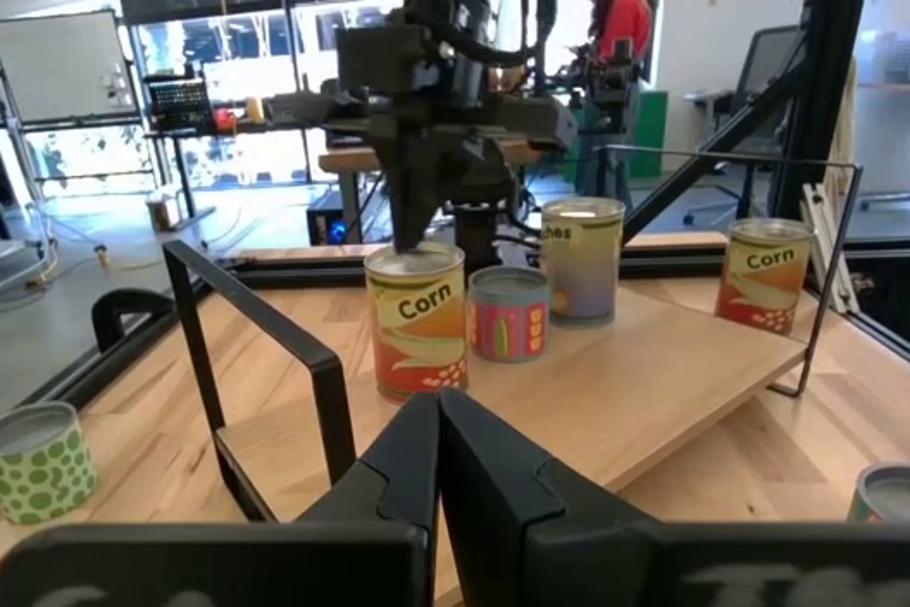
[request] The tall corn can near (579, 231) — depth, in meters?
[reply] 0.441 m
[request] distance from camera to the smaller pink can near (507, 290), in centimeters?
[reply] 43.3 cm
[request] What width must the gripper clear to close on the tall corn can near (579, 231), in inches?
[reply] 2.3 in
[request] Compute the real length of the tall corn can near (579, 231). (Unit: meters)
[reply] 0.104 m
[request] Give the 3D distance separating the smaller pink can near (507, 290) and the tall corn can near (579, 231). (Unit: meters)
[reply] 0.076 m
